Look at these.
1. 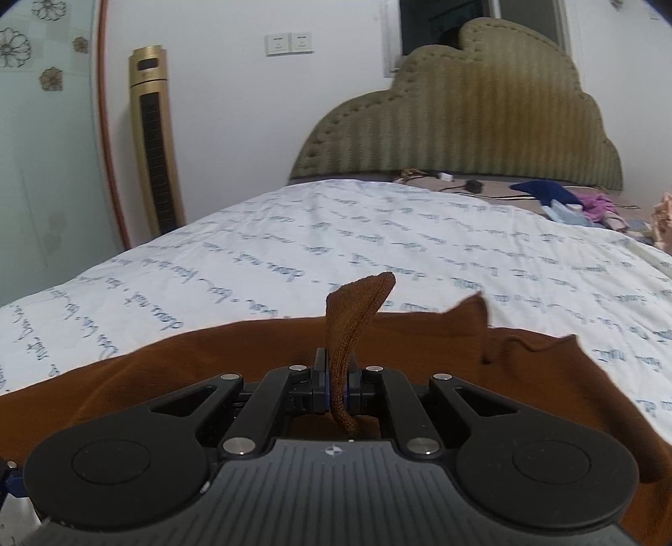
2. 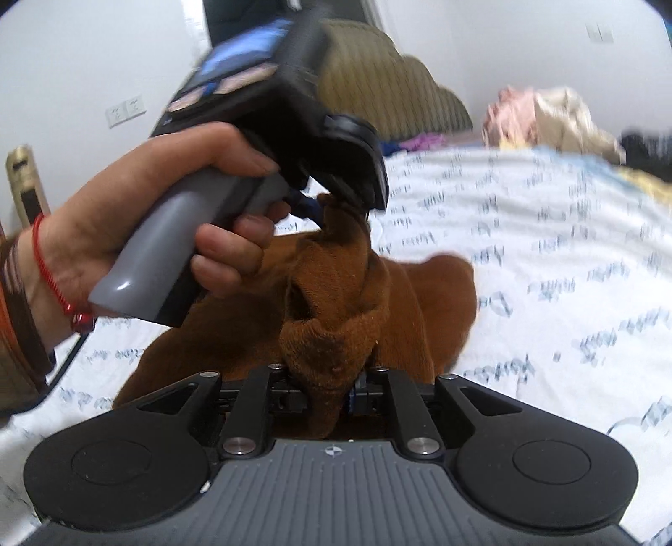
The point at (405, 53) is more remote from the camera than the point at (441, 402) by 149.1 centimetres.
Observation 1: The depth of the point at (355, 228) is 47.5 centimetres.
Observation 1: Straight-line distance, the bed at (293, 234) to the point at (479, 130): 111.9 centimetres.
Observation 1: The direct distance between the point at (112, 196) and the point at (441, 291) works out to 127.7 centimetres.
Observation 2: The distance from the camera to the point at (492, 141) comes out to 82.7 centimetres.
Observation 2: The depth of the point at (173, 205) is 11.9 centimetres.
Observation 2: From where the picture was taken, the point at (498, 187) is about 38.4 centimetres away.
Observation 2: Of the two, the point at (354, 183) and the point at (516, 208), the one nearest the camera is the point at (354, 183).
